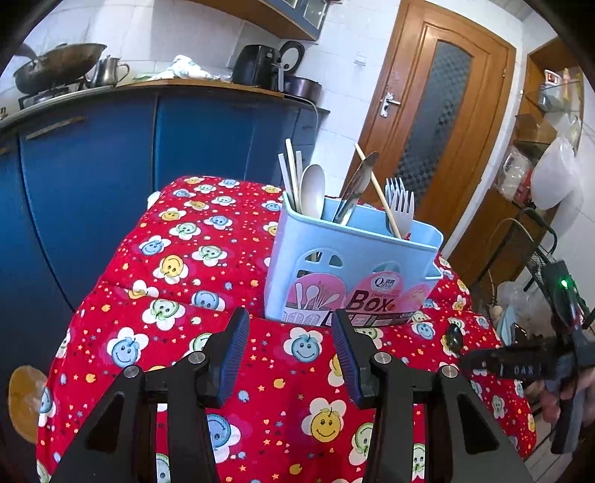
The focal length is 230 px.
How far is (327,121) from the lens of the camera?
1.39 meters

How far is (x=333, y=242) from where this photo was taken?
0.566ft

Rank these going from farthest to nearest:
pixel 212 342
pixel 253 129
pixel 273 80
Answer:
1. pixel 273 80
2. pixel 253 129
3. pixel 212 342

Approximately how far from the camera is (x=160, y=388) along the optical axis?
61mm

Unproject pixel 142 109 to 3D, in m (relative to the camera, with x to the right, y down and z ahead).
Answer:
(-0.373, -0.362, 0.395)

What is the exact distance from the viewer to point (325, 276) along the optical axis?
0.18 metres

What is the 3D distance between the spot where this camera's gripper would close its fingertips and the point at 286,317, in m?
0.09

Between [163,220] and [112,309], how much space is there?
155 mm

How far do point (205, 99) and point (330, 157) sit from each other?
3.675ft

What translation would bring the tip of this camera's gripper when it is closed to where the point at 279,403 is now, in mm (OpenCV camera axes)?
(-10, 80, 20)

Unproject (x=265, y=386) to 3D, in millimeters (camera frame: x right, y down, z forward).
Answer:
(-21, 104, 160)

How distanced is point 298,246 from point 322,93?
1.59 metres

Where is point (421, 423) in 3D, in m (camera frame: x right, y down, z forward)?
(0.119, 0.157, 0.145)

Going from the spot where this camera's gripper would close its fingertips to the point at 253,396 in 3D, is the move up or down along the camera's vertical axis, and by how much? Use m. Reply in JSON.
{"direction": "down", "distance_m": 0.074}

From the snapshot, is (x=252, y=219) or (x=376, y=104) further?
(x=376, y=104)

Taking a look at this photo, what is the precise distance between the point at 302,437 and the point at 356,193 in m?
0.22

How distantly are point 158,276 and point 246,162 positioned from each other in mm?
840

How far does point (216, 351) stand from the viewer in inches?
3.16

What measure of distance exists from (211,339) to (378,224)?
20.8 centimetres

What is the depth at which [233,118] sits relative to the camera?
708mm

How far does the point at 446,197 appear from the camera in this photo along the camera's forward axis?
1.25m

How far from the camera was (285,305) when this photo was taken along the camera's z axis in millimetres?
206

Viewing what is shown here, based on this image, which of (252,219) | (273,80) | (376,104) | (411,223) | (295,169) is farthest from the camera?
(376,104)

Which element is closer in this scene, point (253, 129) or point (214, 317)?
point (214, 317)

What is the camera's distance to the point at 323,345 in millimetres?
203

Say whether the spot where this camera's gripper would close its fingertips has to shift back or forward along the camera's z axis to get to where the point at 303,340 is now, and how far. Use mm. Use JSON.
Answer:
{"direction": "forward", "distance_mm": 72}

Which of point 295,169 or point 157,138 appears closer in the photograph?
point 295,169
